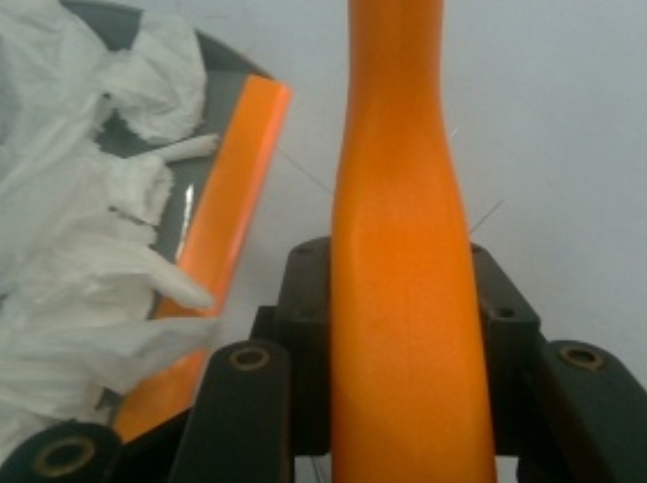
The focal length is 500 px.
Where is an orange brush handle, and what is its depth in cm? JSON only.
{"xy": [410, 401], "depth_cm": 7.0}
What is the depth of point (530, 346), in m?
0.078
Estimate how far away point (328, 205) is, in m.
0.172
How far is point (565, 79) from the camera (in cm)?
19.0
